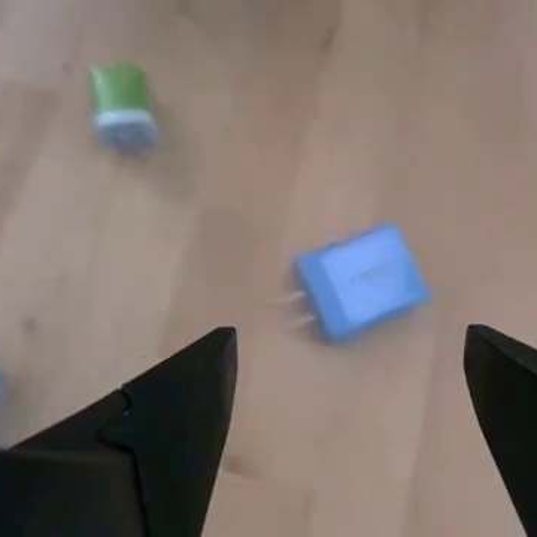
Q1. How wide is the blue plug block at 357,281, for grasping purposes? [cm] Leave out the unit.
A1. 5.8

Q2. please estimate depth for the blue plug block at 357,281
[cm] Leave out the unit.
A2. 23.5

